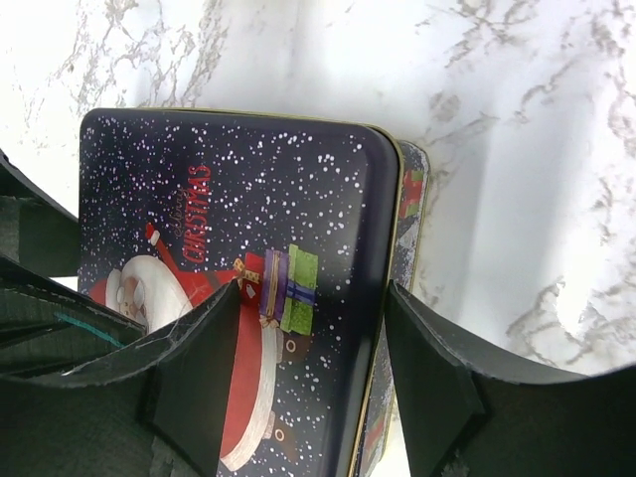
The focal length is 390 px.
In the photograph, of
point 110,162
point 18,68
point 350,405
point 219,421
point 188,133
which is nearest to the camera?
point 219,421

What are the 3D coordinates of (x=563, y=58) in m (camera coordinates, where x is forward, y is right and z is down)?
(0.146, 0.094, -0.069)

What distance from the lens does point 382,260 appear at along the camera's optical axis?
128 mm

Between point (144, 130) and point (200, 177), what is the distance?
0.131 feet

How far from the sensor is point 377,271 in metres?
0.127

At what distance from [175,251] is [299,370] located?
0.075 meters

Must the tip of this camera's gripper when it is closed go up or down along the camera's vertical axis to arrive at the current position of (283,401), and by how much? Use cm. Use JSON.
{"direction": "down", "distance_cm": 4.0}

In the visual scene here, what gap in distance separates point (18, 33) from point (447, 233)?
0.385 m

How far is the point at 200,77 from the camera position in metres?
0.234

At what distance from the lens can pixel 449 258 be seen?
17.5cm

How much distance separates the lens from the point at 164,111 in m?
0.169

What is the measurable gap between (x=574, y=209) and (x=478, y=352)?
10.1 centimetres

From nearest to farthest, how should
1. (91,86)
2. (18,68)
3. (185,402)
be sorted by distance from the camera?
(185,402) → (91,86) → (18,68)

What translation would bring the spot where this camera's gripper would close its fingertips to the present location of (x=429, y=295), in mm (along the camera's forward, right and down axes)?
(32, 55, 5)

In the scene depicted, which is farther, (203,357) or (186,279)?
(186,279)

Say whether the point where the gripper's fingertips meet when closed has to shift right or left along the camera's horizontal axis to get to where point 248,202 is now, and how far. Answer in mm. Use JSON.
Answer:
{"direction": "left", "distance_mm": 23}

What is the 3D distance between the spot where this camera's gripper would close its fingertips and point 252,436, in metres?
0.063

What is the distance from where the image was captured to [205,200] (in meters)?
0.157

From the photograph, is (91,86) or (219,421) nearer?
(219,421)

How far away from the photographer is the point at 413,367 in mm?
104

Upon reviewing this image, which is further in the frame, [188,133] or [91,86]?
[91,86]

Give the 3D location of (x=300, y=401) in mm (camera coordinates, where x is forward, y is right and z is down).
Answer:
(142, -6, 59)

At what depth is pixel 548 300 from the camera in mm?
158

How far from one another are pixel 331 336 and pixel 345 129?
0.069 metres

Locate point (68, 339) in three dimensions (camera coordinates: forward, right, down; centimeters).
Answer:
(16.1, -10.4, 4.2)

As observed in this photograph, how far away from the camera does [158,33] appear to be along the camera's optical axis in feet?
0.810
